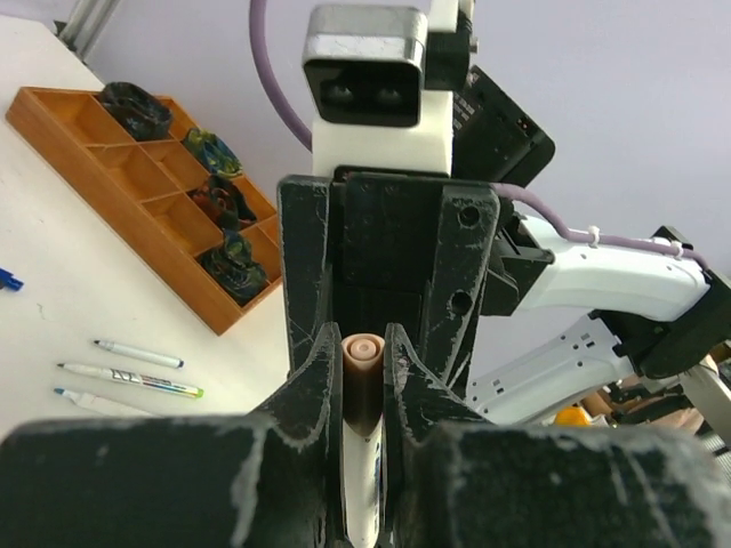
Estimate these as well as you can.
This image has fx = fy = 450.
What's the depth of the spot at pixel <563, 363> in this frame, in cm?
45.3
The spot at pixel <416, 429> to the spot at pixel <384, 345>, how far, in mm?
54
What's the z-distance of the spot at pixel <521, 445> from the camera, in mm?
33
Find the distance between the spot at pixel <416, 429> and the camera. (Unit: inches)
2.6
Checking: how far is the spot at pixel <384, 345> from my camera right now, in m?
0.121
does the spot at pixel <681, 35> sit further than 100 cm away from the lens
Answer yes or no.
No
